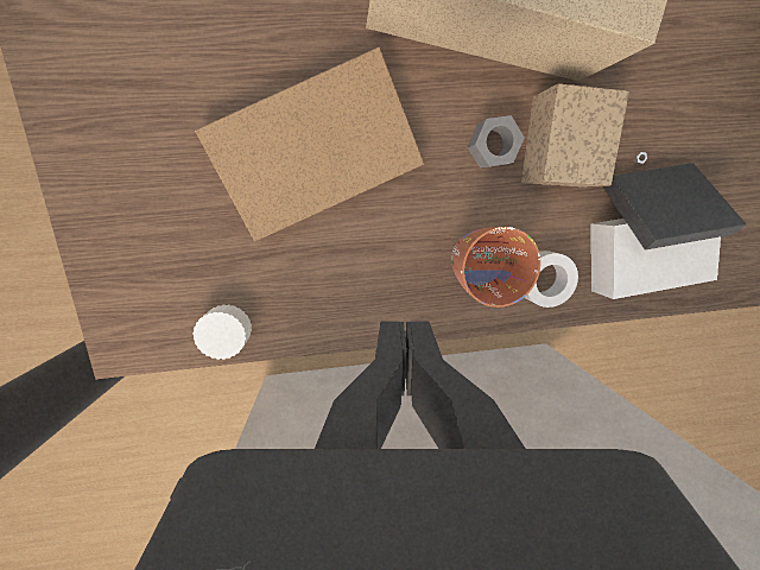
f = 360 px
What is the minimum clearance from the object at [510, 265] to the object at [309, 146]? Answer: about 73 millimetres
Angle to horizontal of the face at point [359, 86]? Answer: about 0°
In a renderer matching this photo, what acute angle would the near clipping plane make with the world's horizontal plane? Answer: about 15°
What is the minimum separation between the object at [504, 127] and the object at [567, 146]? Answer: about 13 millimetres
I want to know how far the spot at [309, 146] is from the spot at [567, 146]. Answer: about 213 millimetres
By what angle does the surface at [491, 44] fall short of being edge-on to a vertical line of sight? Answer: about 0°
